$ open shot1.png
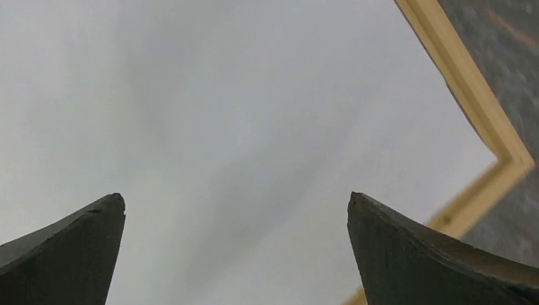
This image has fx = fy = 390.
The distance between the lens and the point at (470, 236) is 33 cm.
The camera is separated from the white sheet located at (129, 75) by 24 cm.
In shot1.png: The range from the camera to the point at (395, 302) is 11 cm.
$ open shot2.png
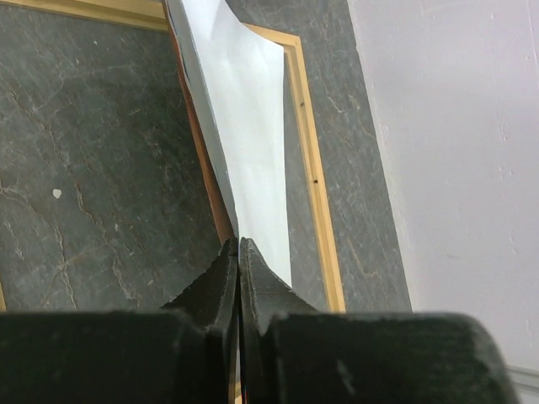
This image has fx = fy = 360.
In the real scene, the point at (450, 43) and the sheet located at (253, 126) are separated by 37 cm, point to point.
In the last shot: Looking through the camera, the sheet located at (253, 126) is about 42 cm away.
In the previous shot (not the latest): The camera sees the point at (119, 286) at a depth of 24 cm.
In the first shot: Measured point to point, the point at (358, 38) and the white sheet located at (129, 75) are 17 cm apart.
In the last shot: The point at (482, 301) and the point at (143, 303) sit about 60 cm from each other.
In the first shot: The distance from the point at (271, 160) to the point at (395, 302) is 17 cm.
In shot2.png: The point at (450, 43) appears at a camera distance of 58 cm.
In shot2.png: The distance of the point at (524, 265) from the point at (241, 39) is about 56 cm.
